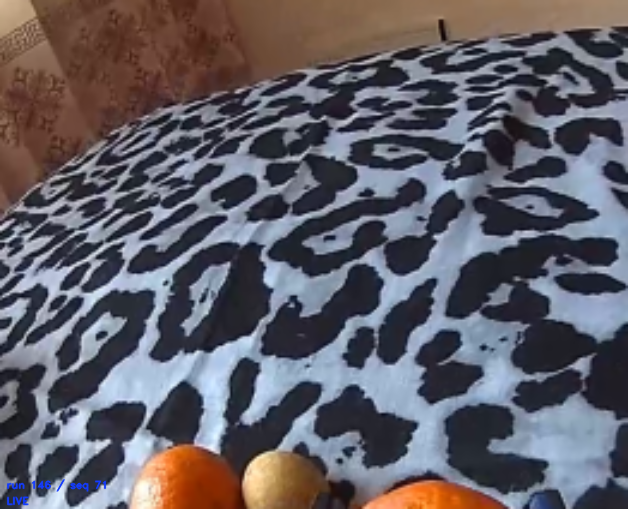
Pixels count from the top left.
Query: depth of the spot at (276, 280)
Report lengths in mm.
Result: 285 mm
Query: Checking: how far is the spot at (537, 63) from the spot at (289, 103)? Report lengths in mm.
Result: 188 mm
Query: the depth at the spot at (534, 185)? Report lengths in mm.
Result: 276 mm
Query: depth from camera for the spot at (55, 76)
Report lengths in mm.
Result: 1069 mm
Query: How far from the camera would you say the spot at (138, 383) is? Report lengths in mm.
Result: 272 mm
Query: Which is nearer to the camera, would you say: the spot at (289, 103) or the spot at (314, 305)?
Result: the spot at (314, 305)
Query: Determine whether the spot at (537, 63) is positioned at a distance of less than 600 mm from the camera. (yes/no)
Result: yes
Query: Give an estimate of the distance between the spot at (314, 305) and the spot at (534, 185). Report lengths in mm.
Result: 120 mm
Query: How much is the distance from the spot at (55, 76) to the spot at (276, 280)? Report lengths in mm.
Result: 999 mm
